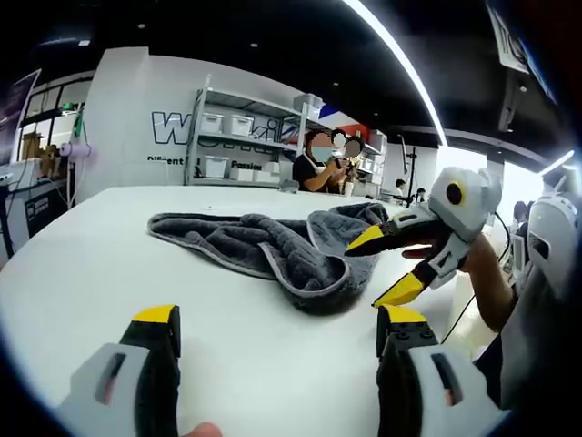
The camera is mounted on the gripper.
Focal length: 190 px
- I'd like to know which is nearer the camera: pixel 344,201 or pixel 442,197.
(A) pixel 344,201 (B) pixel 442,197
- (B)
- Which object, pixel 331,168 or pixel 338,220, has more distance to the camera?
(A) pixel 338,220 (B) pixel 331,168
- (B)
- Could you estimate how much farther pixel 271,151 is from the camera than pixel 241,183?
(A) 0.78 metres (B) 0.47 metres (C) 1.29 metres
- (A)
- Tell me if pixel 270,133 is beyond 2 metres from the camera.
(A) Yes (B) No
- (A)
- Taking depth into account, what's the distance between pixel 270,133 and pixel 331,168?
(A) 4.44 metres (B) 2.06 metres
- (B)
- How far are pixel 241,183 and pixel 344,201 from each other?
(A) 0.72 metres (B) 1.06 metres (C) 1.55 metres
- (C)
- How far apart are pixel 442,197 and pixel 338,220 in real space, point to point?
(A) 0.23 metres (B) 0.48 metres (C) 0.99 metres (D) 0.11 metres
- (A)
